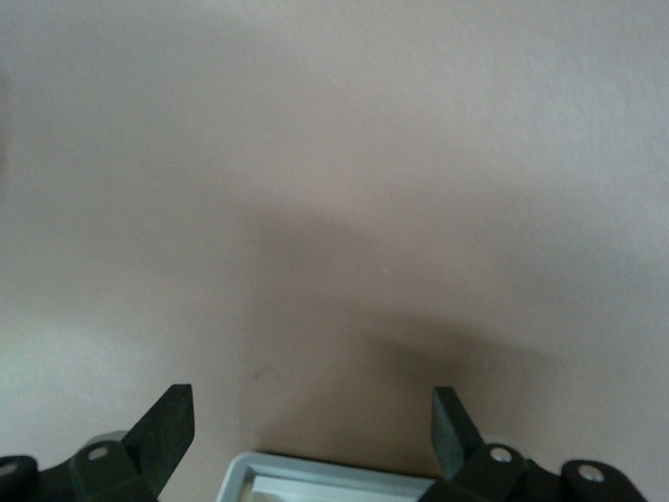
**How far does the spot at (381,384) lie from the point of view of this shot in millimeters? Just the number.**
287

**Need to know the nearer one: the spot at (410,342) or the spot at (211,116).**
spot at (211,116)

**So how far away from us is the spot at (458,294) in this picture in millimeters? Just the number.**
252

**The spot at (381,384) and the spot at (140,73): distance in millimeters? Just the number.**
245

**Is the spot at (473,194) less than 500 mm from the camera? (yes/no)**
Yes.

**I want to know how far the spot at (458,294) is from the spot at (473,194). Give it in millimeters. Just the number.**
64

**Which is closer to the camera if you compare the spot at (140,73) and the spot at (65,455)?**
spot at (140,73)

